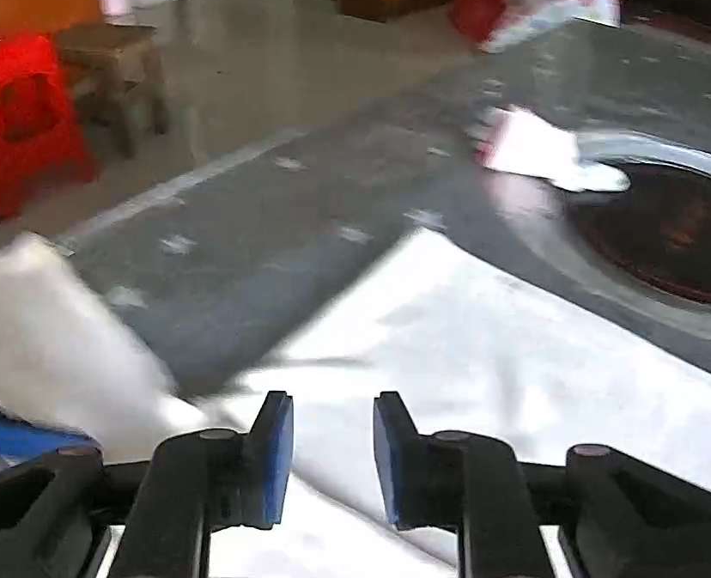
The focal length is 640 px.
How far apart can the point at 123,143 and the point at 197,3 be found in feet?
7.17

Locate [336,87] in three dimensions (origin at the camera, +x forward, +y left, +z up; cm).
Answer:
(250.7, 7.6, 81.8)

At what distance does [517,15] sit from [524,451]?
2.90 metres

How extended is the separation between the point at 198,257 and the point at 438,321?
0.555 ft

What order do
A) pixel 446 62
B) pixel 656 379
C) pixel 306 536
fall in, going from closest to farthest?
1. pixel 306 536
2. pixel 656 379
3. pixel 446 62

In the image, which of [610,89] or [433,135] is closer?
[433,135]

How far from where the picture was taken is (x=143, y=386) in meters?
0.31

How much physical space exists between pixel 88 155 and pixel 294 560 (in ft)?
6.10

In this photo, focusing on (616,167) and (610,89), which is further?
(610,89)

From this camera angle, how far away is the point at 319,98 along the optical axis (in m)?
2.42

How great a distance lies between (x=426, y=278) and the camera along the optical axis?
1.293ft

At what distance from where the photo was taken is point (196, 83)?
2.54 metres

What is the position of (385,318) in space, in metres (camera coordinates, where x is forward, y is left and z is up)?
(0.368, -0.018, -0.017)

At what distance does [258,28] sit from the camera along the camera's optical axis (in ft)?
10.50

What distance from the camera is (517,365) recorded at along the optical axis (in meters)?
0.34

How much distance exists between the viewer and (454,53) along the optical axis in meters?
2.90

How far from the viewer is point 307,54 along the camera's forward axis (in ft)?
9.33

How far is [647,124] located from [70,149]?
1.67 m

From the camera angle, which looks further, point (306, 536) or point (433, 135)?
point (433, 135)

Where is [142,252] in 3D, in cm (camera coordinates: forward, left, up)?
(42.8, 14.8, 2.5)

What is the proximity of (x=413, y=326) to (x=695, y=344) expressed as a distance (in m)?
0.18

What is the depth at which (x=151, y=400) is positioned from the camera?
305 millimetres

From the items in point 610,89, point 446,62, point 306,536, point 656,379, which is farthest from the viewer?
point 446,62
